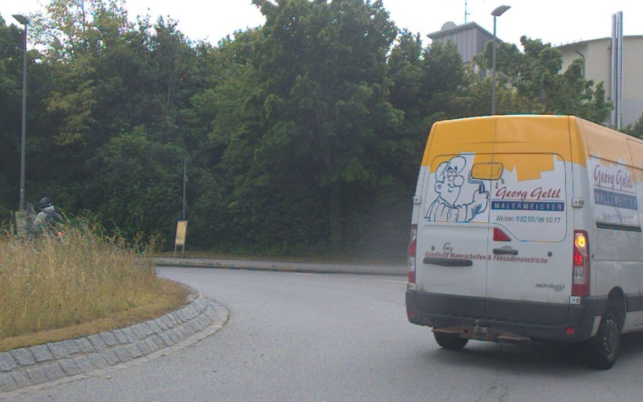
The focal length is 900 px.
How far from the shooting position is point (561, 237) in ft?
28.2

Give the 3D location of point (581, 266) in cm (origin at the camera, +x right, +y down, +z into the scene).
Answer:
(244, 58, 856)

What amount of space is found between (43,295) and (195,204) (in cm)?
2366

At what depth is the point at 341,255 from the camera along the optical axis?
1242 inches

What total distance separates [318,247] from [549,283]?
76.6 feet

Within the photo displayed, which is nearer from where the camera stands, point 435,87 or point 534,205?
point 534,205

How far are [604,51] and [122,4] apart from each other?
92.7ft

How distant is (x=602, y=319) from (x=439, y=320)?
1.67 m

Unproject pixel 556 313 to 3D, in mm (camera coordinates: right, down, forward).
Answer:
(2213, 1014, 8575)

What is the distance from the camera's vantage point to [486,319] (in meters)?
9.01

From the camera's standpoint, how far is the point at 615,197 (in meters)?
9.44

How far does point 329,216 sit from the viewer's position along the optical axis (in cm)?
3216

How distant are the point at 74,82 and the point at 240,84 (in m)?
7.49

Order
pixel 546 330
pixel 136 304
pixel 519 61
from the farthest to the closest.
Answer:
1. pixel 519 61
2. pixel 136 304
3. pixel 546 330

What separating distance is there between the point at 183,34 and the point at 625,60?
92.2 ft

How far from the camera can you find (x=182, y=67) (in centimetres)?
3656

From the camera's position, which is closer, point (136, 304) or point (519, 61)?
point (136, 304)

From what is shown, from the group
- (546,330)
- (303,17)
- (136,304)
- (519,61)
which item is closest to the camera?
(546,330)

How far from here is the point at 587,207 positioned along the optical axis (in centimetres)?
877

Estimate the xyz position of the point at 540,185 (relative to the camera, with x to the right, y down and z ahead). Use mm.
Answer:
(2117, -144, 8780)

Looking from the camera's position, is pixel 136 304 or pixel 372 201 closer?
pixel 136 304

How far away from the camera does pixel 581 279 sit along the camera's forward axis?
28.3 ft

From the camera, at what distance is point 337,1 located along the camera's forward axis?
30.7 meters
